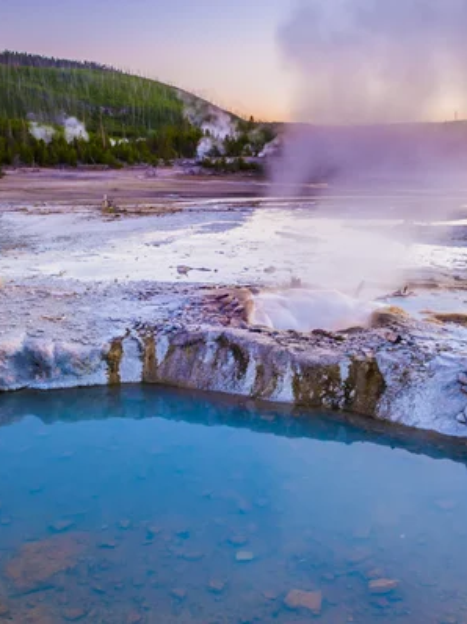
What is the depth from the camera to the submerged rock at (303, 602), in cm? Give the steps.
Edges: (284, 597), (322, 603)
Real size across the line of sight ≈ 20.5 cm
Apparent size = √((322 - 284)² + (603 - 597)²) = 38 px
Focal length ≈ 570 px
Depth = focal length · real size / apparent size = 570 · 20.5 / 38 = 307.5 cm
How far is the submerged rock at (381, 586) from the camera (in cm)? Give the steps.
Edges: (367, 585), (398, 585)
Real size across the line of sight ≈ 17.2 cm
Apparent size = 398 - 367 = 31 px
Depth = focal length · real size / apparent size = 570 · 17.2 / 31 = 316.3 cm
